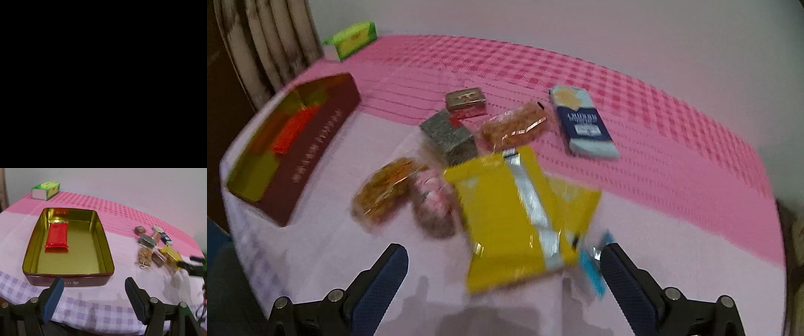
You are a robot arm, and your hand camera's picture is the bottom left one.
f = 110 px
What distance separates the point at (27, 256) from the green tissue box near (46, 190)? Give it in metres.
0.365

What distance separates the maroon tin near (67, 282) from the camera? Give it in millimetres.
187

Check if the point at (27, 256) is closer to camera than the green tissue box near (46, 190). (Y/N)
Y

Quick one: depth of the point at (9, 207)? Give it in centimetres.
32.7

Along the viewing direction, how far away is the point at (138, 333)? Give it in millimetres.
176

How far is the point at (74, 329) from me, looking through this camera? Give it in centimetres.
17.6

